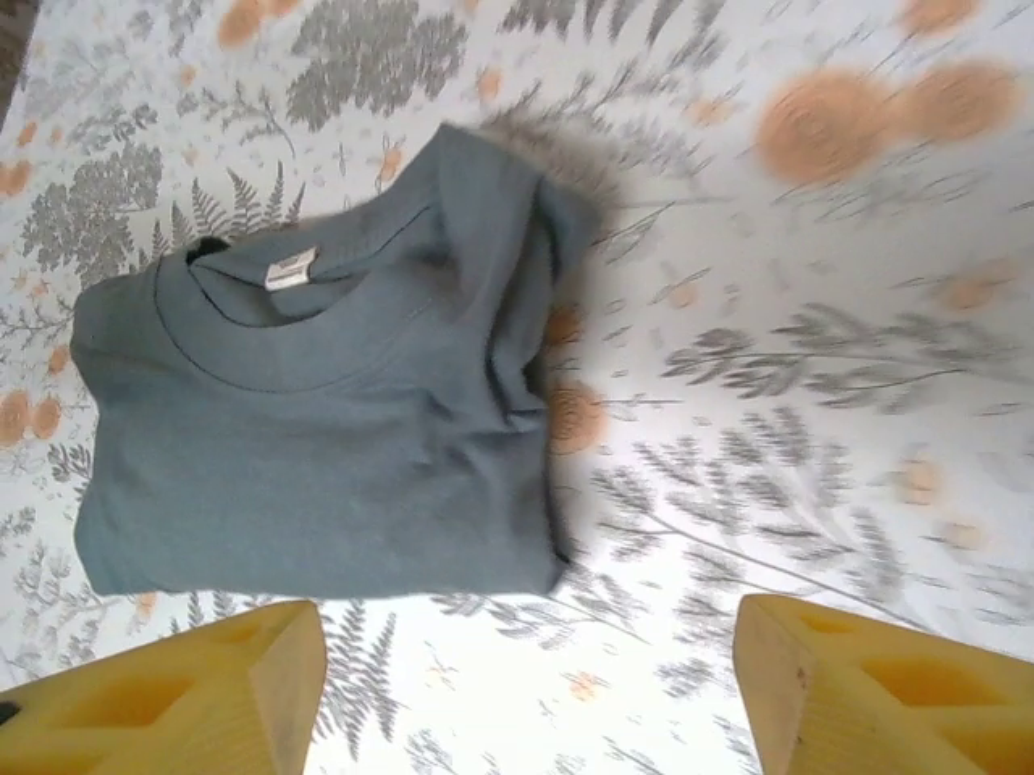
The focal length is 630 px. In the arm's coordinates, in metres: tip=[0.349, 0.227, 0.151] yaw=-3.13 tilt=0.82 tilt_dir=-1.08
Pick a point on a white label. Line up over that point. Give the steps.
White label: at (288, 273)
Going straight down, the gripper lands at: (705, 586)
Offset right in the picture ≈ -0.160 m
Offset up in the picture ≈ 0.134 m
Picture right, in the arm's axes = (cos(yaw), sin(yaw)) = (cos(-3.13), sin(-3.13)) = (-1.000, -0.012)
Picture up, in the arm's axes = (-sin(yaw), cos(yaw)) = (0.012, -1.000)
Move = offset right * picture right + offset up * picture up = -0.160 * (-1.000, -0.012) + 0.134 * (0.012, -1.000) = (0.162, -0.132) m
New position = tip + move = (0.349, 0.227) + (0.162, -0.132) = (0.511, 0.095) m
Length of the move = sqrt(0.162^2 + (-0.132)^2) = 0.209 m
Lined up before the move (within 0.02 m)? 0.209 >= 0.02, so no
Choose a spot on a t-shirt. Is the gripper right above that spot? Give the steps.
T-shirt: at (328, 435)
Going straight down, the gripper lands at: (705, 586)
Offset right in the picture ≈ -0.123 m
Offset up in the picture ≈ 0.056 m
Picture right, in the arm's axes = (cos(yaw), sin(yaw)) = (cos(-3.13), sin(-3.13)) = (-1.000, -0.012)
Picture up, in the arm's axes = (-sin(yaw), cos(yaw)) = (0.012, -1.000)
Move = offset right * picture right + offset up * picture up = -0.123 * (-1.000, -0.012) + 0.056 * (0.012, -1.000) = (0.124, -0.055) m
New position = tip + move = (0.349, 0.227) + (0.124, -0.055) = (0.473, 0.172) m
Length of the move = sqrt(0.124^2 + (-0.055)^2) = 0.136 m
Lined up (within 0.02 m)? 0.136 >= 0.02, so no
